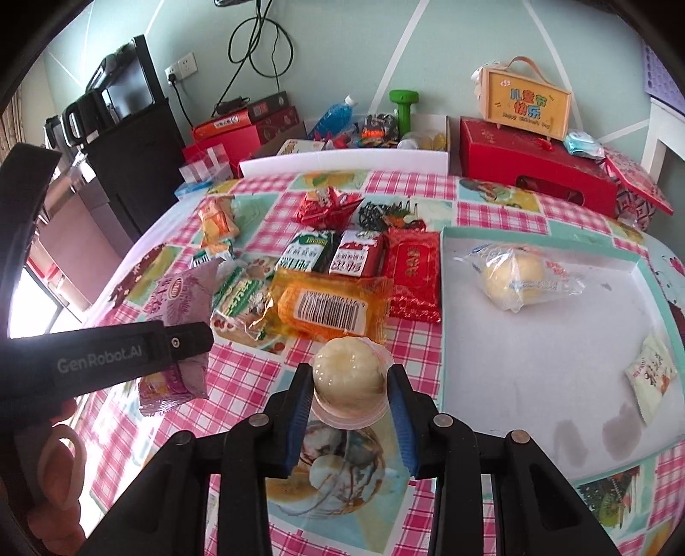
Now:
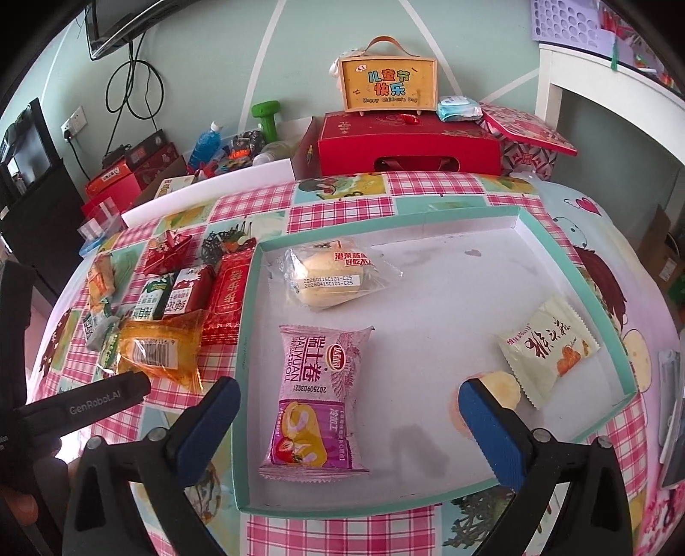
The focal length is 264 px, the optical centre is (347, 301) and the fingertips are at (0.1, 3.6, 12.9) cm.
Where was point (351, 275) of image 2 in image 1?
[557, 282]
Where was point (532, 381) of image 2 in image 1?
[642, 398]
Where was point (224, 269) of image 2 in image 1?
[396, 242]
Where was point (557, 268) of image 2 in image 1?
[659, 315]
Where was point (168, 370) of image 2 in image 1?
[350, 335]
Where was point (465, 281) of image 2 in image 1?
[602, 308]
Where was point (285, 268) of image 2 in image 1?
[472, 260]
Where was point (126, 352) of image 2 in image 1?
[289, 303]
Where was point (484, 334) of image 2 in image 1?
[614, 355]
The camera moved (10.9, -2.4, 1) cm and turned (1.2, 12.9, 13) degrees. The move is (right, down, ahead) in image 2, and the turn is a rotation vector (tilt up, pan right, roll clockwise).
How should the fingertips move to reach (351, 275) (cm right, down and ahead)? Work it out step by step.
Same point in image 1: (557, 282)
Lens distortion: too large to triangulate
Estimated depth ≈ 18.1 cm
Right of the camera = (x - centre x) * depth / focal length = (351 - 347) * 18.1 / 264 = 0.3 cm
Down from the camera = (y - centre y) * depth / focal length = (275 - 301) * 18.1 / 264 = -1.8 cm
Offset = (right, down, depth) - fingertips = (0.3, -1.8, 18.1) - (0.1, 3.6, 12.9) = (0.2, -5.4, 5.2) cm
Would closing now pinch that exact spot? no
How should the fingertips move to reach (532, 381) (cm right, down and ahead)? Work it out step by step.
Same point in image 1: (642, 398)
Lens distortion: significant, but it mostly cancels in the depth
Corrected for the turn = (642, 398) rotated by (-1.2, -12.9, -13) degrees = (546, 335)
Parallax in y = 335 - 381 = -46 px
Pixels from centre = 335 - 301 = 34 px
Depth = (focal length * move down - pixels from centre * move ahead) / parallax = (264 * (-2.4) - 34 * 1) / (-46) = (-633.6 - 34) / (-46) = -667.6 / (-46) = 14.5 cm
Right of the camera ≈ 13.0 cm
Down from the camera ≈ 5.6 cm
Offset = (right, down, depth) - fingertips = (13.0, 5.6, 14.5) - (0.1, 3.6, 12.9) = (12.9, 2.0, 1.6) cm
Would closing now pinch that exact spot? no
